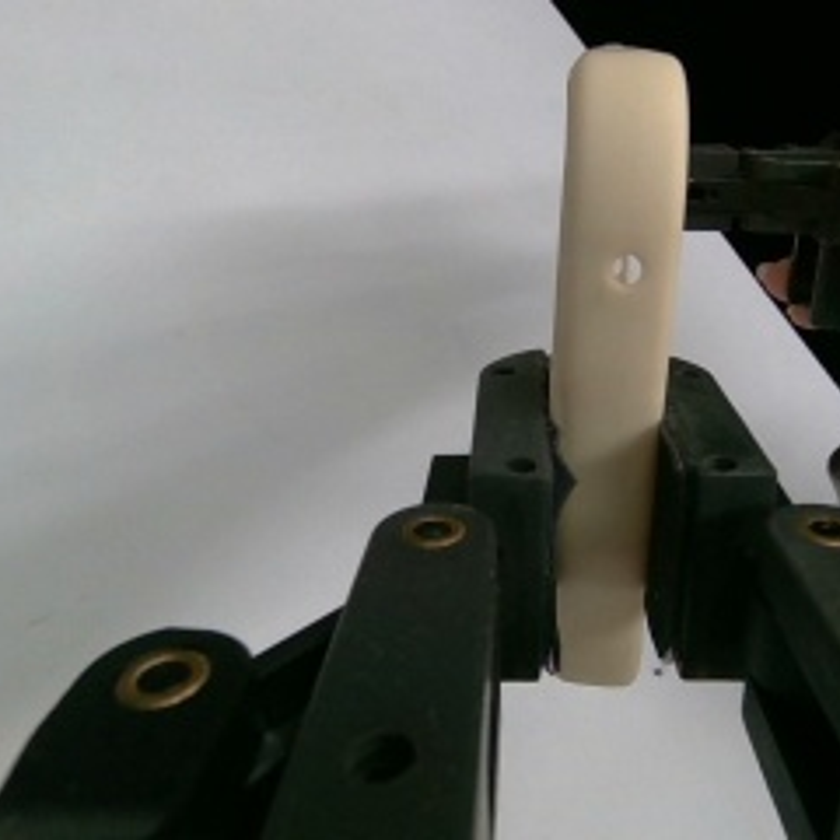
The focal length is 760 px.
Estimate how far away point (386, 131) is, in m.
0.34
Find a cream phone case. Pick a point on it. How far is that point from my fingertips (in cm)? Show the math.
Where the fingertips would meet: pixel (610, 464), depth ≈ 11.2 cm
Cream phone case: pixel (628, 82), depth ≈ 8.4 cm
Ahead = object depth − fingertip depth = 8.4 − 11.2 = -2.8 cm
Right of the fingertips ≈ -0.1 cm
Down from the fingertips ≈ -4.4 cm
Total distance = √(ahead² + right² + down²) = √((-2.8)² + (-0.1)² + (-4.4)²) = 5.2 cm
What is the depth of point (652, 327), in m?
0.09
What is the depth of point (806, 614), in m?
0.07
